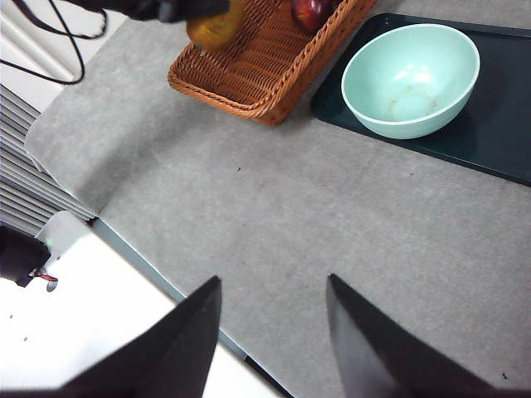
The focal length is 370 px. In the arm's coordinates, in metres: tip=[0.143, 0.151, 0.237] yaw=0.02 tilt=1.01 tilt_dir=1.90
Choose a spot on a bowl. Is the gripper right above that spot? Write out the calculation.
Bowl: pixel (411, 79)
Going straight down, the gripper lands at: (395, 375)
Offset right in the image ≈ 0.068 m
Offset up in the image ≈ 0.278 m
Image right, in the arm's axes = (cos(yaw), sin(yaw)) = (cos(0.02), sin(0.02)) = (1.000, 0.020)
Image up, in the arm's axes = (-sin(yaw), cos(yaw)) = (-0.020, 1.000)
Move = offset right × image right + offset up × image up = 0.068 × (1.000, 0.020) + 0.278 × (-0.020, 1.000) = (0.062, 0.279) m
Goal = tip + move = (0.143, 0.151) + (0.062, 0.279) = (0.205, 0.430) m
Distance to move = √(0.062² + 0.279²) = 0.286 m
Lined up (within 0.02 m)? 0.286 ≥ 0.02, so no
